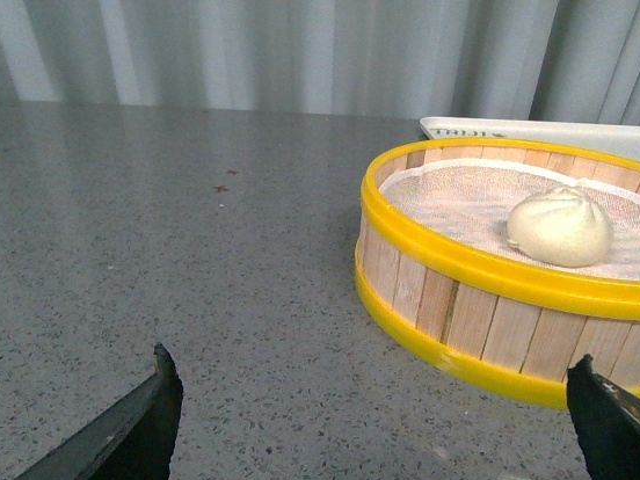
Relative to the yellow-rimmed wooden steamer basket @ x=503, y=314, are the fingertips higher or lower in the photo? In the photo, the fingertips appear lower than the yellow-rimmed wooden steamer basket @ x=503, y=314.
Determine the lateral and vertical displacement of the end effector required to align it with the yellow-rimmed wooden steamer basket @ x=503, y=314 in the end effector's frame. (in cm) The gripper should go 6.6 cm to the right and 4.0 cm down.
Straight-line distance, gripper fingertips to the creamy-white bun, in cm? 20.2 cm in a straight line.
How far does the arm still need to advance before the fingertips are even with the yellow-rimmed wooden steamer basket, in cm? Still 8.7 cm.
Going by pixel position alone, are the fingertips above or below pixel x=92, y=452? The fingertips appear above pixel x=92, y=452 in the photo.
